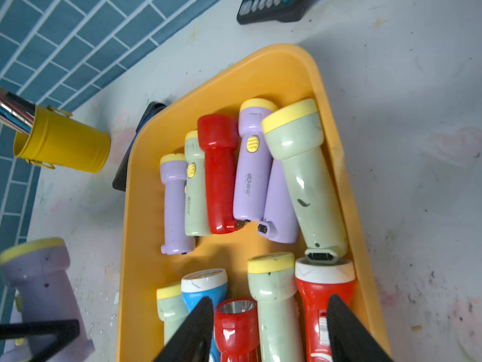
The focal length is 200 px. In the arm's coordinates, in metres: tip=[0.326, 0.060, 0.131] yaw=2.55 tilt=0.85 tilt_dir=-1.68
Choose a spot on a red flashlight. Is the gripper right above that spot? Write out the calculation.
Red flashlight: pixel (236, 331)
Spot straight below the gripper: (308, 281)
Offset right in the image ≈ -0.068 m
Offset up in the image ≈ -0.043 m
Image right, in the arm's axes = (cos(yaw), sin(yaw)) = (cos(2.55), sin(2.55)) = (-0.830, 0.558)
Image up, in the arm's axes = (-sin(yaw), cos(yaw)) = (-0.558, -0.830)
Move = offset right × image right + offset up × image up = -0.068 × (-0.830, 0.558) + (-0.043) × (-0.558, -0.830) = (0.080, -0.002) m
Target = tip + move = (0.326, 0.060) + (0.080, -0.002) = (0.406, 0.058) m
Length of the move = √(0.080² + (-0.002)²) = 0.080 m
Lined up (within 0.02 m)? 0.080 ≥ 0.02, so no
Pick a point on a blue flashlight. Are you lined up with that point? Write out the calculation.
Blue flashlight: pixel (206, 283)
Spot straight below the gripper: (308, 281)
Offset right in the image ≈ -0.109 m
Offset up in the image ≈ -0.010 m
Image right, in the arm's axes = (cos(yaw), sin(yaw)) = (cos(2.55), sin(2.55)) = (-0.830, 0.558)
Image up, in the arm's axes = (-sin(yaw), cos(yaw)) = (-0.558, -0.830)
Move = offset right × image right + offset up × image up = -0.109 × (-0.830, 0.558) + (-0.010) × (-0.558, -0.830) = (0.096, -0.053) m
Target = tip + move = (0.326, 0.060) + (0.096, -0.053) = (0.422, 0.007) m
Length of the move = √(0.096² + (-0.053)²) = 0.110 m
Lined up (within 0.02 m)? 0.110 ≥ 0.02, so no
